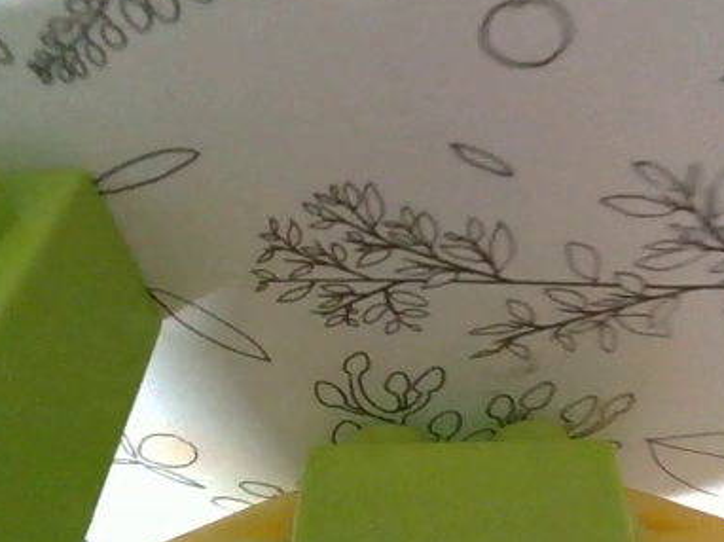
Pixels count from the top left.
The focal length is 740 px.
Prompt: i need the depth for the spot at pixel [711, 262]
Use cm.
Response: 6.6

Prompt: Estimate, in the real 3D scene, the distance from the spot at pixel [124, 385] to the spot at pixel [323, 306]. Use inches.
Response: 0.7

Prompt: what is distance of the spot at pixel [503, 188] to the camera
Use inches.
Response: 2.4

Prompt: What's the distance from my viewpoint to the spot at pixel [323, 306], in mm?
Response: 73

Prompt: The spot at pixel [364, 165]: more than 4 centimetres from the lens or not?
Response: Yep

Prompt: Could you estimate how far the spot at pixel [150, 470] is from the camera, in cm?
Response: 9.4

